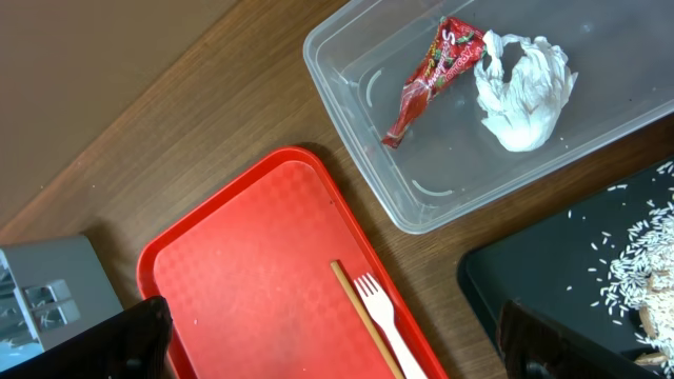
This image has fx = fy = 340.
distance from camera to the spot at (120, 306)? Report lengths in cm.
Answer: 47.6 cm
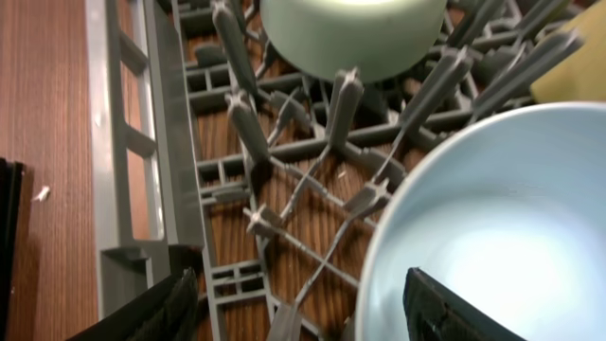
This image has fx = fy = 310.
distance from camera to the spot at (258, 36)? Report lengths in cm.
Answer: 23.2 cm
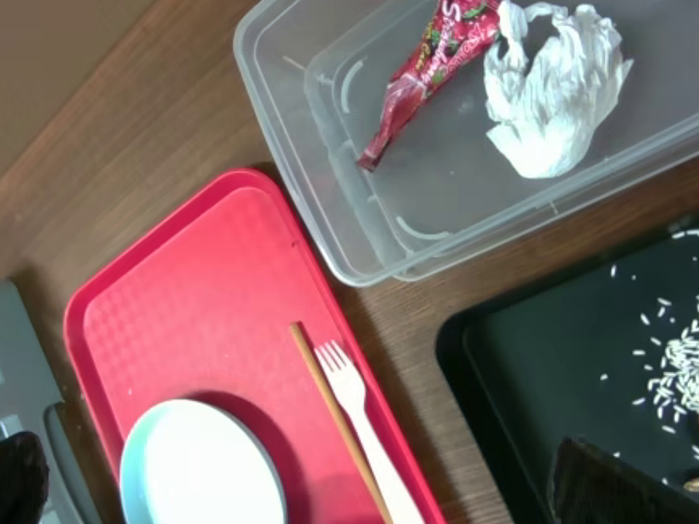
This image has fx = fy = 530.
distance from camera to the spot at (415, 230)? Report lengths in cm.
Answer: 38.4 cm
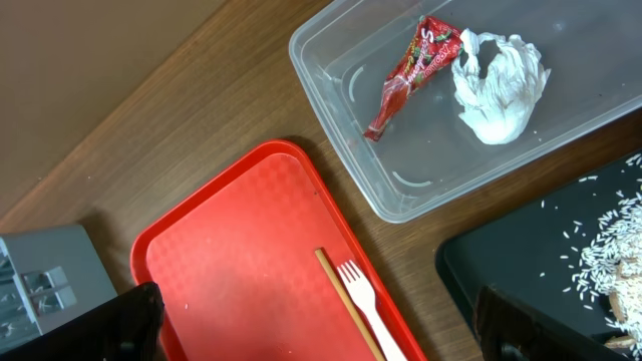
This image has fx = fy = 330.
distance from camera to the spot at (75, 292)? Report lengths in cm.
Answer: 43.4 cm
